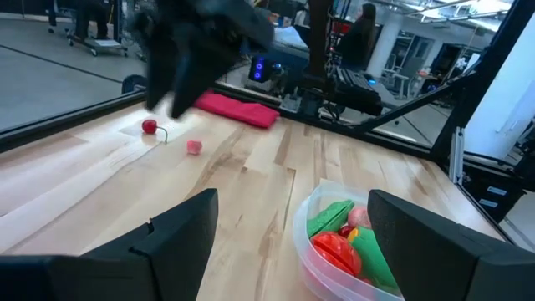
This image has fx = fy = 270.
Which way is the red tomato at (333,247), left or right of the gripper jaws? right
How much approach distance remains between the fingertips and the red tomato at (333,247) (cm)? 12.0 centimeters
